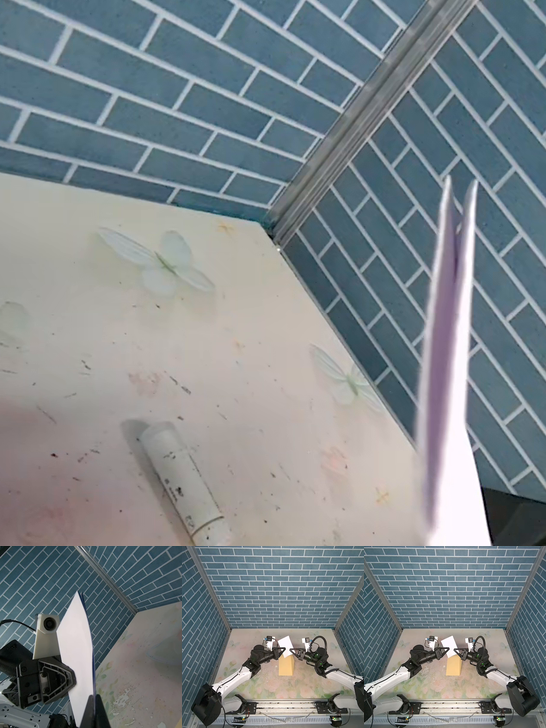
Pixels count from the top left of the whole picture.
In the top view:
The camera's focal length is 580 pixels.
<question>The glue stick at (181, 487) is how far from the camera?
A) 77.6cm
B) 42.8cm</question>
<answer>B)</answer>
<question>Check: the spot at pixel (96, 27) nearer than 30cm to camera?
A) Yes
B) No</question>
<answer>B)</answer>
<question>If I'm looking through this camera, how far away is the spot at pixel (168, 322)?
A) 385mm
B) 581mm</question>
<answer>B)</answer>
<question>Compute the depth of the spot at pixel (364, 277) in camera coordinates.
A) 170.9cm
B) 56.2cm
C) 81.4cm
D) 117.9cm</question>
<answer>C)</answer>
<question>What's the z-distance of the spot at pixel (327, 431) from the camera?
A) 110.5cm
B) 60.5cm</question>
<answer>B)</answer>
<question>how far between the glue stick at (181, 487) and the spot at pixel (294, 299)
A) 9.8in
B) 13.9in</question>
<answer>B)</answer>
